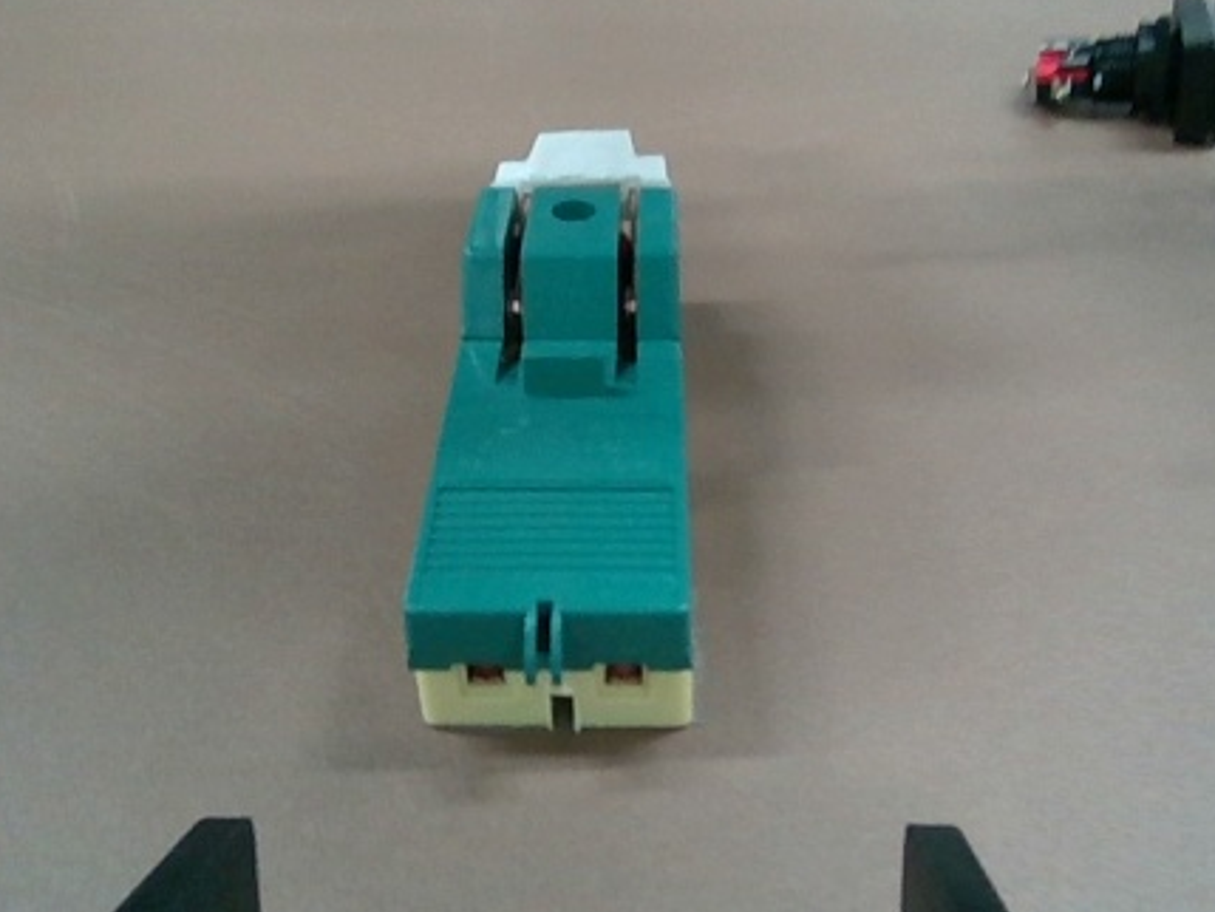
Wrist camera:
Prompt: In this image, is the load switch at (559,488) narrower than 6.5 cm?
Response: Yes

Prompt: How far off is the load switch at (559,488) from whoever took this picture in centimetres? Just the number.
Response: 17.9

